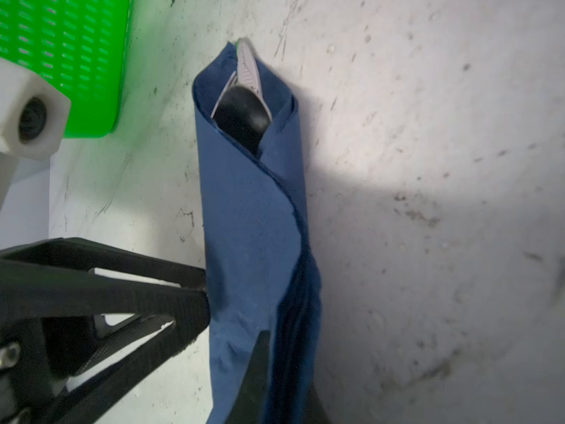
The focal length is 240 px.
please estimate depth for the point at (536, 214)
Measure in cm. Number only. 6.1
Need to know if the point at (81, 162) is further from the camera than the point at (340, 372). yes
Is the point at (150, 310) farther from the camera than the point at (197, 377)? no
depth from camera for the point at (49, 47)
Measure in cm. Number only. 17.2
